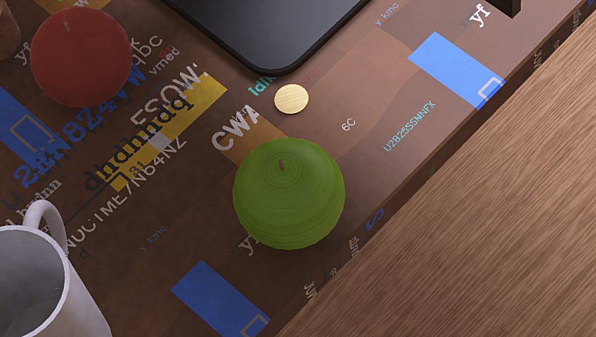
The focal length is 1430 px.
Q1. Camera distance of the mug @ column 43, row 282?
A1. It's 0.932m away.

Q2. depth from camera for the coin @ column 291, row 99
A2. Depth: 1.010m.

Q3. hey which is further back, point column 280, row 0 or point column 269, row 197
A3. The more distant is point column 280, row 0.

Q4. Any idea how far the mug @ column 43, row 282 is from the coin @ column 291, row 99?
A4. approx 0.217m

